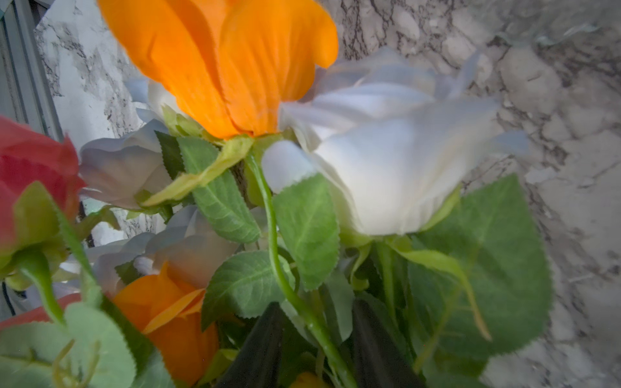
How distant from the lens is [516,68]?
0.398 feet

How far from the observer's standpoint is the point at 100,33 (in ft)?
0.777

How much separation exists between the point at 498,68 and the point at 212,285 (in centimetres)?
18.8

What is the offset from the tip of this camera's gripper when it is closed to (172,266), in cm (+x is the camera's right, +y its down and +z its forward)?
(-7.3, -1.5, 1.7)

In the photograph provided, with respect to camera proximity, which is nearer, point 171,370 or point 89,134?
point 171,370

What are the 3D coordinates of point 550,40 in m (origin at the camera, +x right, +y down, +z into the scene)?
(0.129, -0.077, 0.117)

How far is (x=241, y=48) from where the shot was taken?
64mm

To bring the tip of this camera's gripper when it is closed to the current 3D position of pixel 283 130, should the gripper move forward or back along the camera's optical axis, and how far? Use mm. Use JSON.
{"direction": "back", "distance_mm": 21}

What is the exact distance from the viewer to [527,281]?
6.5 cm

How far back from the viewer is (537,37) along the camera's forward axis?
11.7 cm

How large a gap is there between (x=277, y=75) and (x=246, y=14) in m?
0.016

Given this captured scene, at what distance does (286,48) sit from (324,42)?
1.5 centimetres

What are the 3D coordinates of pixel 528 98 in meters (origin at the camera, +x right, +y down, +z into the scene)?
(0.119, -0.049, 0.119)

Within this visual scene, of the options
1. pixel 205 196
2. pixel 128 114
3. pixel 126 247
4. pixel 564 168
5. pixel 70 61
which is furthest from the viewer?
pixel 70 61

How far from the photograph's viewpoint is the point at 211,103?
0.070 meters

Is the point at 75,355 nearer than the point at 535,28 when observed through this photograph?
Yes

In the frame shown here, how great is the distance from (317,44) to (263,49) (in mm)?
19

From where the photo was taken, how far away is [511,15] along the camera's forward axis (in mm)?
122

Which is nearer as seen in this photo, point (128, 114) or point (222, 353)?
point (222, 353)

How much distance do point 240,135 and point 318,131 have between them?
0.105 ft

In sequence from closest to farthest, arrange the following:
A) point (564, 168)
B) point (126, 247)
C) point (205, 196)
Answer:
point (205, 196) → point (564, 168) → point (126, 247)

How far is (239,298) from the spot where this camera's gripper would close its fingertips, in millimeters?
36

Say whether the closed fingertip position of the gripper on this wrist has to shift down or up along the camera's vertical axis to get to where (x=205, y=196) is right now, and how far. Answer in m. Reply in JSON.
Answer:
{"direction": "up", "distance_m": 0.049}

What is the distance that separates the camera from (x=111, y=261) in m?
0.147

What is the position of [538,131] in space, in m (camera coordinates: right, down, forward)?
(0.122, -0.031, 0.117)

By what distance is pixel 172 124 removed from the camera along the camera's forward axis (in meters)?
0.130

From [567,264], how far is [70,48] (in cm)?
47.6
